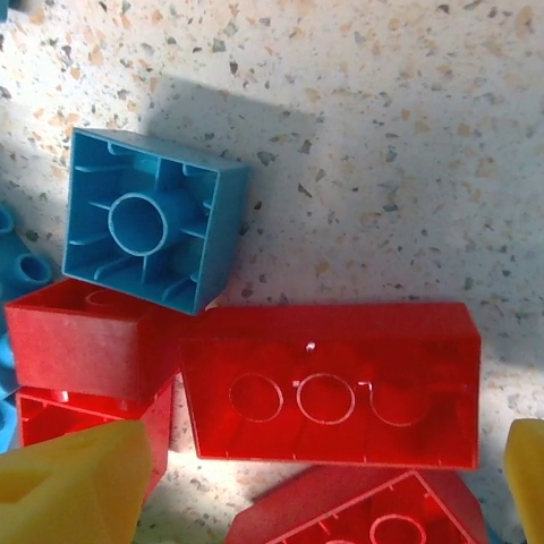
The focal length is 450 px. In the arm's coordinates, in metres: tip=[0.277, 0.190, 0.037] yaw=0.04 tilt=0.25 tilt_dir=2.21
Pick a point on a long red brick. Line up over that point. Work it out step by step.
Long red brick: at (330, 387)
Where the gripper would land: (330, 424)
Offset right in the image ≈ -0.001 m
Offset up in the image ≈ 0.008 m
Image right, in the arm's axes = (cos(yaw), sin(yaw)) = (cos(0.04), sin(0.04)) = (0.999, 0.040)
Image up, in the arm's axes = (-sin(yaw), cos(yaw)) = (-0.040, 0.999)
Move = offset right × image right + offset up × image up = -0.001 × (0.999, 0.040) + 0.008 × (-0.040, 0.999) = (-0.001, 0.008) m
Goal = tip + move = (0.277, 0.190) + (-0.001, 0.008) = (0.276, 0.198) m
Length of the move = √((-0.001)² + 0.008²) = 0.008 m
Lined up before the move (within 0.02 m)? 0.008 < 0.02, so yes
